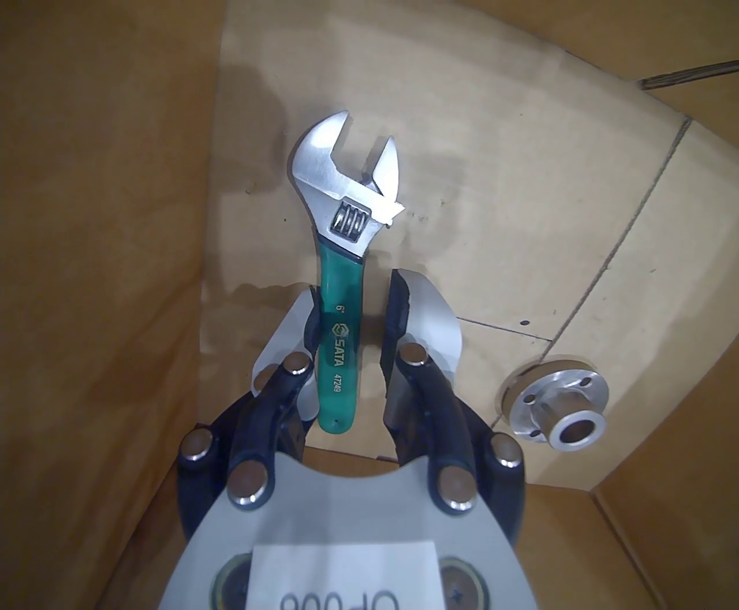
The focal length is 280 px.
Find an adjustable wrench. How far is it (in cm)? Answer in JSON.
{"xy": [339, 323], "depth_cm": 12.6}
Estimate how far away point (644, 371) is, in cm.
14.8
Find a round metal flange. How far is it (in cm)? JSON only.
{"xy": [553, 406], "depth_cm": 14.4}
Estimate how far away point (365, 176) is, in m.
0.110
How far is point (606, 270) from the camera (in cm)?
12.3
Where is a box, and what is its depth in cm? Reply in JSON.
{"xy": [519, 145], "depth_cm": 10.3}
